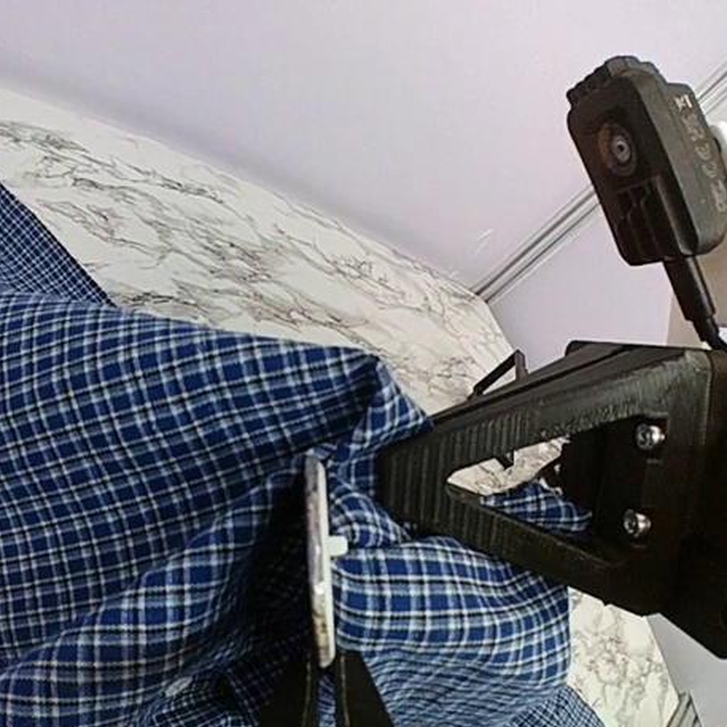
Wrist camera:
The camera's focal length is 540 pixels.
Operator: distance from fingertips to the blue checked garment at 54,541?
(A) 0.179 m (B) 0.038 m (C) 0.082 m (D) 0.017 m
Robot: (C) 0.082 m
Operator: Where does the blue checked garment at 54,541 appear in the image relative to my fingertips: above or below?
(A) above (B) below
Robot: (A) above
